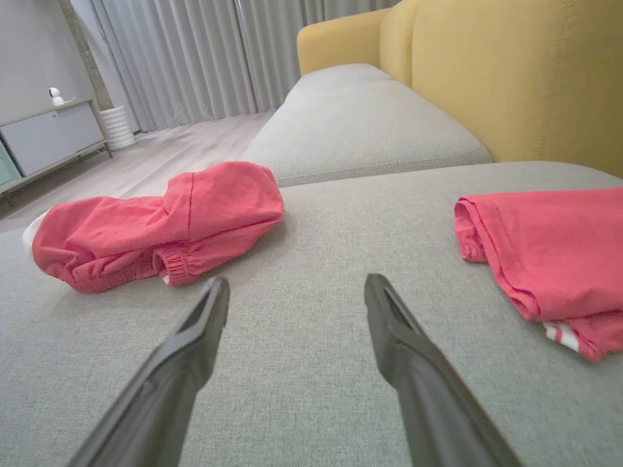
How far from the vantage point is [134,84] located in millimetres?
3737

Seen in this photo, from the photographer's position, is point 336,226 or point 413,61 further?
point 413,61

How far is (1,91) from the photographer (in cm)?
232.0

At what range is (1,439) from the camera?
0.664 ft

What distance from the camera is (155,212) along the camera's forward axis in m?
0.330

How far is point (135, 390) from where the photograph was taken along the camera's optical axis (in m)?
0.063

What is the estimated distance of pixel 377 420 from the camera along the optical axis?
18.4 cm

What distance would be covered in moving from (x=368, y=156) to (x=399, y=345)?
0.624m

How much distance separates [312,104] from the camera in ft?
3.858

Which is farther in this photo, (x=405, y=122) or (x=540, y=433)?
(x=405, y=122)

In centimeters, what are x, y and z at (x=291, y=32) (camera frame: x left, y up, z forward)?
(19.9, 197.1, 342.9)

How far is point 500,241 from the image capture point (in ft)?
0.879

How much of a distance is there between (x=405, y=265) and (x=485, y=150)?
0.507 m

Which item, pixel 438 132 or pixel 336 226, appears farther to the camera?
pixel 438 132

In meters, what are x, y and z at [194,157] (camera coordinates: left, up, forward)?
(0.847, 0.548, 2.437)

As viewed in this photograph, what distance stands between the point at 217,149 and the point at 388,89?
1637 mm

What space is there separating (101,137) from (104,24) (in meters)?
1.491

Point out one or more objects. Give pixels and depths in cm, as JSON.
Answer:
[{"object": "jersey", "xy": [600, 252], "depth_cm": 24.6}, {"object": "garment", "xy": [154, 225], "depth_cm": 28.5}]
